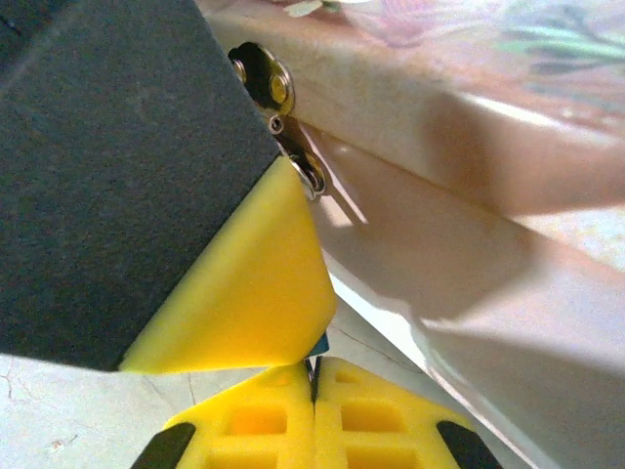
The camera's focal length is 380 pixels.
When you look at this picture and think about how far things are from the camera, which would you say is nearer, the padlock at <319, 344> or the spot at pixel <224, 131>?
Answer:
The spot at pixel <224, 131>
Could you estimate how much farther the spot at pixel <117, 413> is from the camera than the spot at pixel <422, 449>? No need to be exact.
Answer:
80 mm
Compare the depth of the spot at pixel <24, 247> and the spot at pixel <153, 415>; which is closer to the camera?
Answer:
The spot at pixel <24, 247>
